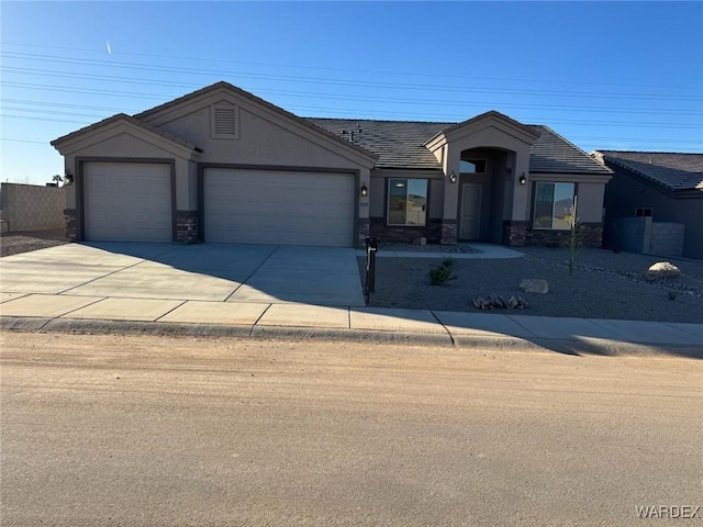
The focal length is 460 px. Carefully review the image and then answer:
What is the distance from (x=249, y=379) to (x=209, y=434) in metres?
1.25

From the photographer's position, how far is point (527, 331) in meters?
7.28

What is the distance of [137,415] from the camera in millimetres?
4012

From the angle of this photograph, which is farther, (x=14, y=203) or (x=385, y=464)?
(x=14, y=203)

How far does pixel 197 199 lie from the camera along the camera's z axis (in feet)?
53.0

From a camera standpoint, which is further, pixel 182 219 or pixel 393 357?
pixel 182 219

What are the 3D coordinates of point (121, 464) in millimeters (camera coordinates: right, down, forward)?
(-1632, 1429, 3246)

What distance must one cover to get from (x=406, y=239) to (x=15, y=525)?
17.3 metres

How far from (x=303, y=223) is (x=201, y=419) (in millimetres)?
12984

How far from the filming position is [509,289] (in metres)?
10.4

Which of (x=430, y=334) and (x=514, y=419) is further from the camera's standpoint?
(x=430, y=334)

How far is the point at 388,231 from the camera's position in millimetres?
19203

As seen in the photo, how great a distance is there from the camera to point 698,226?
61.4ft

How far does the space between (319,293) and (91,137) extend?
11215mm

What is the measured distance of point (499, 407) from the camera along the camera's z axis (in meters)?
4.46

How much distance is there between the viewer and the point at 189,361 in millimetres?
5508

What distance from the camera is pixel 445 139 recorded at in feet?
60.7

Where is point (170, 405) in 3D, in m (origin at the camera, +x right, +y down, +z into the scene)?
(-1.67, 1.32, 4.24)

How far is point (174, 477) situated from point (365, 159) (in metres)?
14.4

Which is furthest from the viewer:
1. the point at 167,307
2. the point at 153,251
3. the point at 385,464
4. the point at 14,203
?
the point at 14,203

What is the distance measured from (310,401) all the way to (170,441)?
134cm

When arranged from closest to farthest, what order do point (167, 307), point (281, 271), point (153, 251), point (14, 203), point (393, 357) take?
point (393, 357) < point (167, 307) < point (281, 271) < point (153, 251) < point (14, 203)

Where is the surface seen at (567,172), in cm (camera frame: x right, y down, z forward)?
(916, -385, 1944)
